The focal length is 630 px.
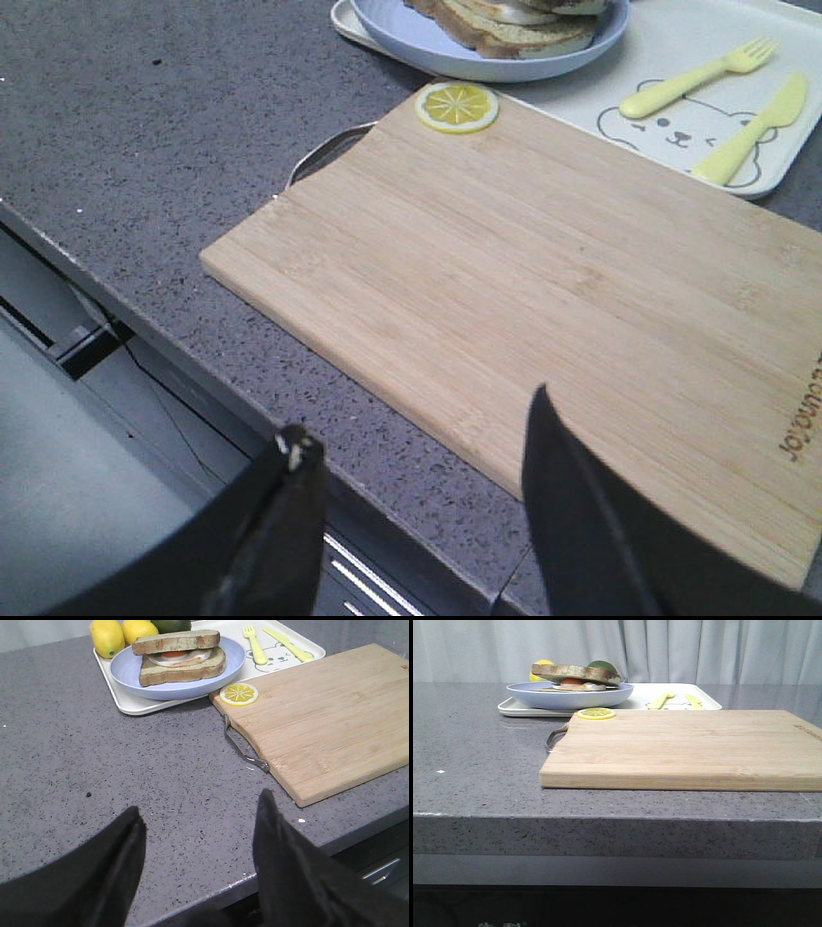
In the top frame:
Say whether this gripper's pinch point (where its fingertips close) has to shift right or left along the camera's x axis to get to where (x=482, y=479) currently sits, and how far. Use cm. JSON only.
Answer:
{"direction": "right", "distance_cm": 3.2}

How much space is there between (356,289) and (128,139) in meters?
0.230

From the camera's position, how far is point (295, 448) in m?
0.100

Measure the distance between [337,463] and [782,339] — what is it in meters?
0.232

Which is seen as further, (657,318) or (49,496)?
(49,496)

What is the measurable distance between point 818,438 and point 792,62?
34.9cm

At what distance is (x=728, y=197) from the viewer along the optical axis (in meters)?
0.391

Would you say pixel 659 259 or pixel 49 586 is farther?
pixel 49 586

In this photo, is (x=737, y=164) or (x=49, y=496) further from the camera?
(x=49, y=496)

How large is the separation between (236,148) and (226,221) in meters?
0.073

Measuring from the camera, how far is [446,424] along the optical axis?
0.981 ft

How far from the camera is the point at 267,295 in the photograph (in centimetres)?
34.8

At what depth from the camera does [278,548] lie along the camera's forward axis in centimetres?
7.7

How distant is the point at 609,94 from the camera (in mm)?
482

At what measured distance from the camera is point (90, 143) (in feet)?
1.482

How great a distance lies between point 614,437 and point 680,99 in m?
0.300

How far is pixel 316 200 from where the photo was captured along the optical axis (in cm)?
39.1

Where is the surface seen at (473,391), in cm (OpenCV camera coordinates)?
(3.3, 4.8, 30.9)

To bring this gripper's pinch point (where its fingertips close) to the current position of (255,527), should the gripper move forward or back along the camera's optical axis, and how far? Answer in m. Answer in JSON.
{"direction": "back", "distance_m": 0.037}

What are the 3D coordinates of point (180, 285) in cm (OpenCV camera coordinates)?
(-13.3, -0.4, 37.2)

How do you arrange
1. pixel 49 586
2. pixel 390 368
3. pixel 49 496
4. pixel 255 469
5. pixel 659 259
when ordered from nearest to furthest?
1. pixel 255 469
2. pixel 390 368
3. pixel 659 259
4. pixel 49 586
5. pixel 49 496

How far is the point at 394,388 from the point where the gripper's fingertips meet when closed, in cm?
19.7

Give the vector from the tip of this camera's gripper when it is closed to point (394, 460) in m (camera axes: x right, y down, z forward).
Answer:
(-0.009, 0.048, 0.187)

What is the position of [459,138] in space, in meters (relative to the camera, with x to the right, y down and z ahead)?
(0.035, -0.105, 0.429)

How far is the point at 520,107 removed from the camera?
1.479 feet

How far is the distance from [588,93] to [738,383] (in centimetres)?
26.4

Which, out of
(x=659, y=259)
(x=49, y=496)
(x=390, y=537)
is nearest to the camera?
(x=390, y=537)
